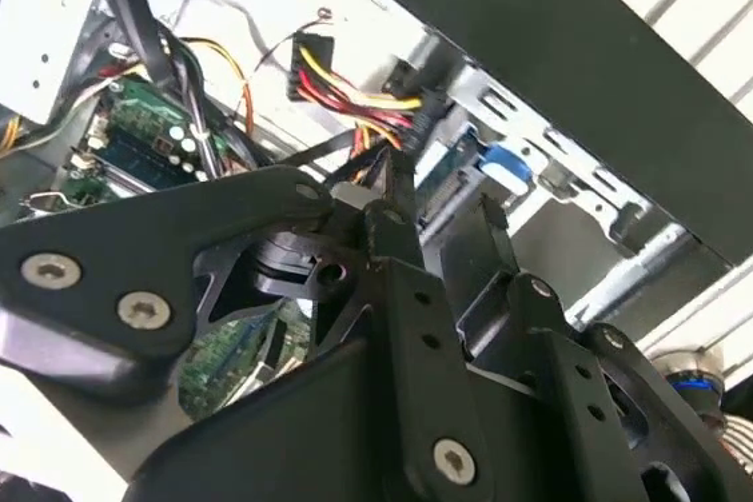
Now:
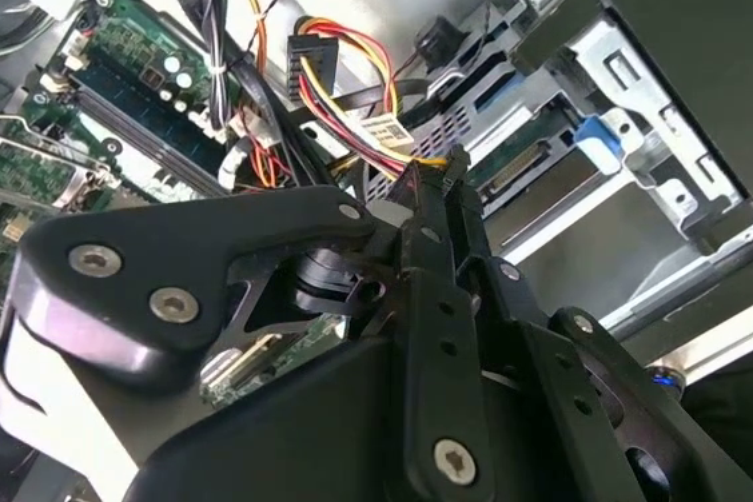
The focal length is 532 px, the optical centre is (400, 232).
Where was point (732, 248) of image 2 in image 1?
[657, 249]
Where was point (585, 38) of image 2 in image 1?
[456, 81]
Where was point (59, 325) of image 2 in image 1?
moved
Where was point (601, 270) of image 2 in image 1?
[567, 279]
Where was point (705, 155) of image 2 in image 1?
[599, 167]
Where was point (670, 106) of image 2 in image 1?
[551, 128]
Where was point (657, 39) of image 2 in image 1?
[515, 75]
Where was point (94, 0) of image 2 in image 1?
[107, 89]
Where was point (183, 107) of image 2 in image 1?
[191, 168]
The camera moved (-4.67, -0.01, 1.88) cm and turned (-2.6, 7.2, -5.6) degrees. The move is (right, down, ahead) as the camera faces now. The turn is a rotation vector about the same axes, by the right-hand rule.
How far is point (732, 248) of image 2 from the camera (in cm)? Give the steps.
In image 1: (657, 249)
Lens distortion: small
Corrected for the turn = (657, 249) rotated by (2.6, -7.2, 5.6) degrees = (577, 245)
Parallax in x = 577 - 732 = -155 px
Pixels from centre = 577 - 400 = 177 px
Depth = (focal length * move right - pixels from centre * move ahead) / parallax = (532 * (-4.67) - 177 * 1.88) / (-155) = (-2484.44 - 332.76) / (-155) = -2817.2 / (-155) = 18.2 cm
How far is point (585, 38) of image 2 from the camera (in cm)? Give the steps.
In image 1: (456, 81)
Lens distortion: small
Corrected for the turn = (456, 81) rotated by (2.6, -7.2, 5.6) degrees = (405, 59)
Parallax in x = 405 - 585 = -180 px
Pixels from centre = 405 - 400 = 5 px
Depth = (focal length * move right - pixels from centre * move ahead) / parallax = (532 * (-4.67) - 5 * 1.88) / (-180) = (-2484.44 - 9.4) / (-180) = -2493.84 / (-180) = 13.9 cm
